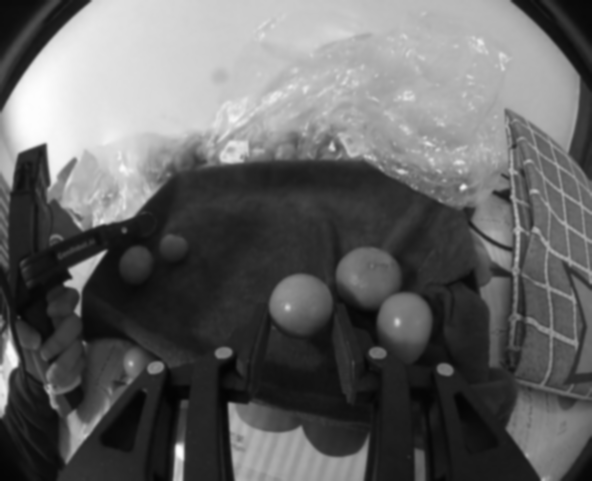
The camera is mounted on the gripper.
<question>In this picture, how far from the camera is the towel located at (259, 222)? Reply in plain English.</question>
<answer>I'd estimate 21.9 cm.</answer>
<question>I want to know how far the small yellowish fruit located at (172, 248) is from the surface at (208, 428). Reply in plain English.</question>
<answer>Just about 18.1 cm.</answer>
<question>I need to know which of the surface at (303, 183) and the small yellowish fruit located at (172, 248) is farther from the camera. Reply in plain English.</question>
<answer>The surface at (303, 183) lies farther out.</answer>
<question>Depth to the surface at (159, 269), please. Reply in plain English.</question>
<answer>The surface at (159, 269) sits about 19.7 cm away.</answer>
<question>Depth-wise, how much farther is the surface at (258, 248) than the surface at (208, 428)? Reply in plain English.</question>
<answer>The surface at (258, 248) sits 15.2 cm further back.</answer>
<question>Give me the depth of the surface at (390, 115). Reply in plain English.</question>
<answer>Roughly 20.3 cm from the viewpoint.</answer>
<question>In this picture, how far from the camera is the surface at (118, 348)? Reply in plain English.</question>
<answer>It's 14.8 cm away.</answer>
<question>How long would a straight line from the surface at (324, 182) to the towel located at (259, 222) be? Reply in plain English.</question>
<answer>Estimated: 7.7 cm.</answer>
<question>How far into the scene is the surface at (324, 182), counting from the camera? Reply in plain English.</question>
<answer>About 22.2 cm from the camera.</answer>
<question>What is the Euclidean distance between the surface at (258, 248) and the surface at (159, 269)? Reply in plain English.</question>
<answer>I get 10.6 cm.</answer>
